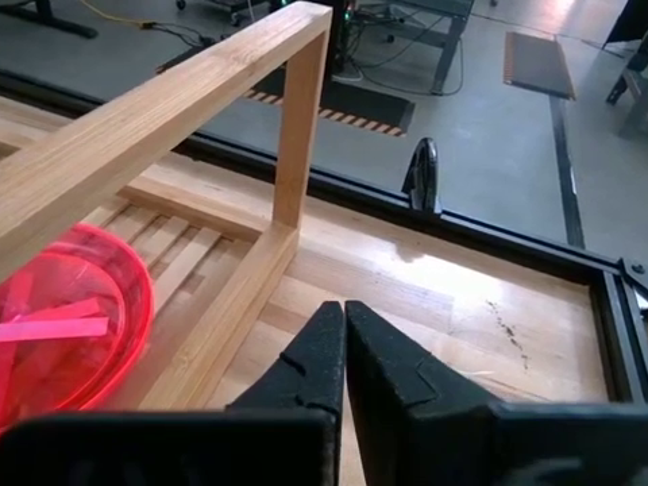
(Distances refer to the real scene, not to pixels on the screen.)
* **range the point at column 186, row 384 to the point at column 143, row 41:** 322.5 cm.
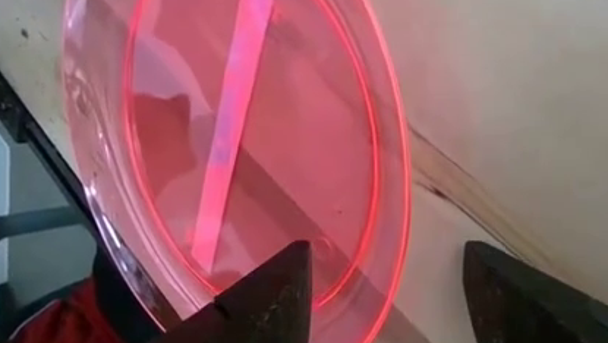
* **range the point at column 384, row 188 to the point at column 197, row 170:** 8.4 cm.
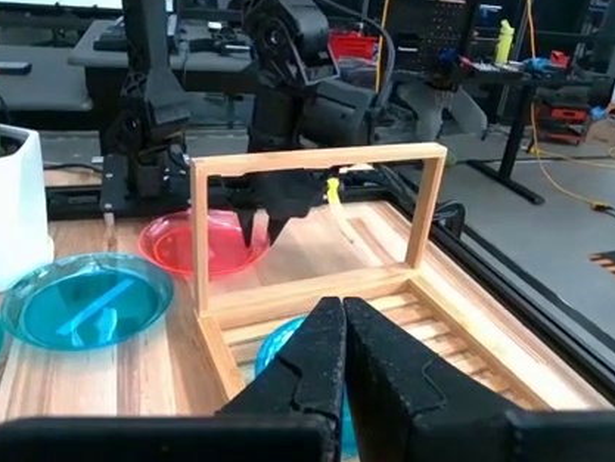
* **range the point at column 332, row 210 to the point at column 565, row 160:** 397.2 cm.
